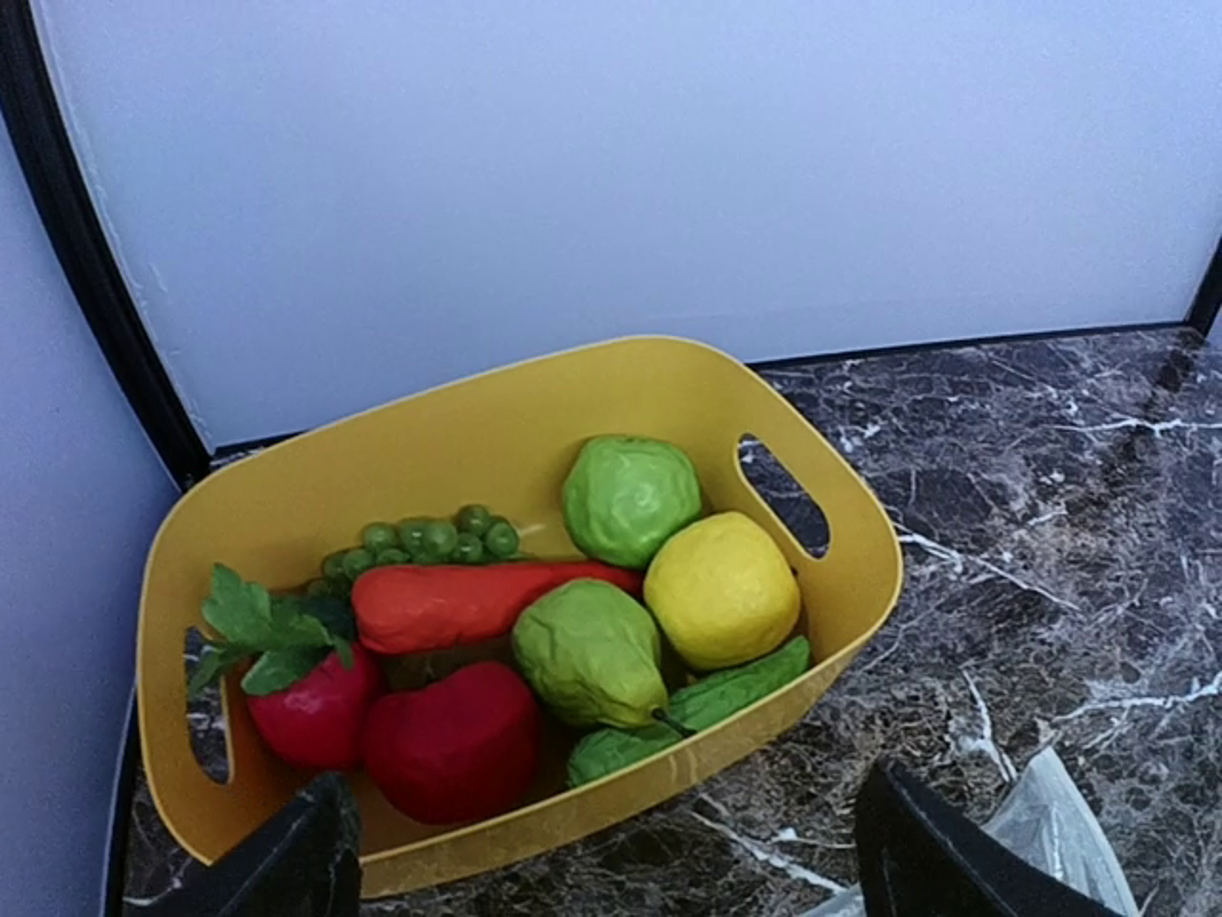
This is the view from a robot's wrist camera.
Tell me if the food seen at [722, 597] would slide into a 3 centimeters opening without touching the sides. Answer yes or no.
no

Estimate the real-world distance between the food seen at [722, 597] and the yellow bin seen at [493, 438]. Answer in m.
0.15 meters

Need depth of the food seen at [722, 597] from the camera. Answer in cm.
29 centimeters

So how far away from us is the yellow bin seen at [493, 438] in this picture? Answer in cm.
35 centimeters

